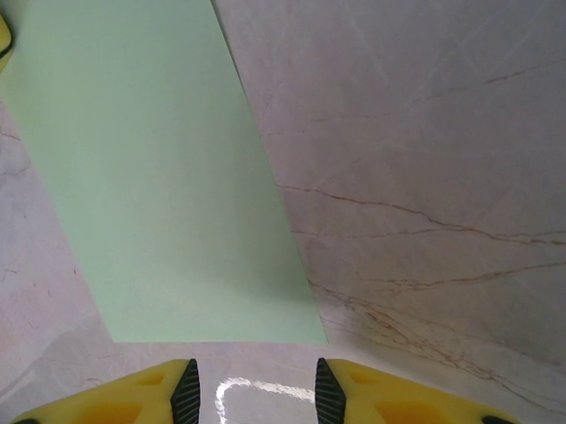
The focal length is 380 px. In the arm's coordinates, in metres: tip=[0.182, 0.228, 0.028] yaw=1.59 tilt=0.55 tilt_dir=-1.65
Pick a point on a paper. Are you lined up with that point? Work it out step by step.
Paper: pixel (122, 94)
Spot straight below the gripper: (293, 331)
Gap right in the picture ≈ -0.055 m
Gap up in the picture ≈ 0.064 m
Picture right, in the arm's axes = (cos(yaw), sin(yaw)) = (cos(1.59), sin(1.59)) = (-0.019, 1.000)
Picture up, in the arm's axes = (-sin(yaw), cos(yaw)) = (-1.000, -0.019)
Move = gap right × picture right + gap up × picture up = -0.055 × (-0.019, 1.000) + 0.064 × (-1.000, -0.019) = (-0.063, -0.056) m
Goal = tip + move = (0.182, 0.228) + (-0.063, -0.056) = (0.119, 0.172) m
Distance to move = √((-0.063)² + (-0.056)²) = 0.084 m
Lined up (within 0.02 m)? 0.084 ≥ 0.02, so no
